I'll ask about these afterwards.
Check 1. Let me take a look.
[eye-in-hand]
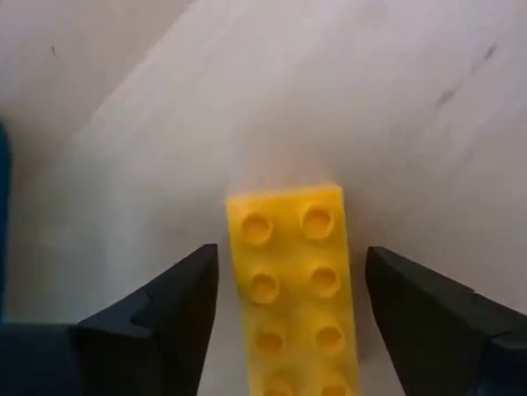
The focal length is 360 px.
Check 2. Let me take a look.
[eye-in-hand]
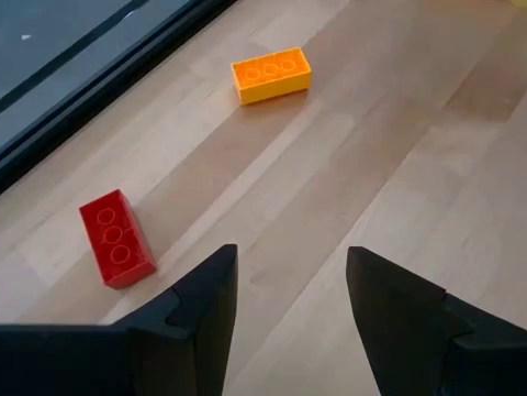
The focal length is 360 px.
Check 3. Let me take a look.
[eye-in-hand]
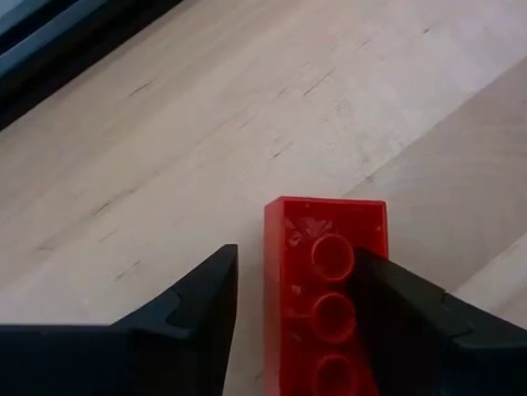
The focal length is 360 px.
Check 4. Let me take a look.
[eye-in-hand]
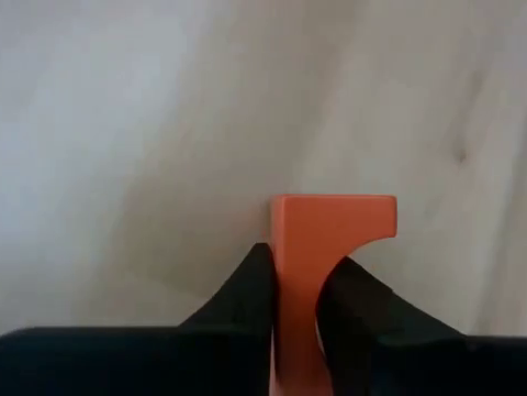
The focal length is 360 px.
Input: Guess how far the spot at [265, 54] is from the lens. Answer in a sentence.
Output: Its depth is about 11.2 centimeters.
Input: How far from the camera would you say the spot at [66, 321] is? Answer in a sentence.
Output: I'd estimate 9.0 centimeters.
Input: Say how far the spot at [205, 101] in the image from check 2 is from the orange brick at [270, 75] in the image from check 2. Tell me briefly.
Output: Just about 6.4 centimeters.
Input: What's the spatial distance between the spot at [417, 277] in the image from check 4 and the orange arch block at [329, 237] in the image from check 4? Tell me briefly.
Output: Looks like 6.5 centimeters.
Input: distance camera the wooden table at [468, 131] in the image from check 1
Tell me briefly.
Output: About 11.1 centimeters.
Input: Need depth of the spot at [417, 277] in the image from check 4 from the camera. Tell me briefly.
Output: Roughly 12.9 centimeters from the viewpoint.
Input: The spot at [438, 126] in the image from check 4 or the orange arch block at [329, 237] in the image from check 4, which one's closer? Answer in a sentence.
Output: The nearer one is the orange arch block at [329, 237] in the image from check 4.
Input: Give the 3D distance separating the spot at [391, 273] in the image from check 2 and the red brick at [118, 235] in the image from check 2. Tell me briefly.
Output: Roughly 20.9 centimeters.
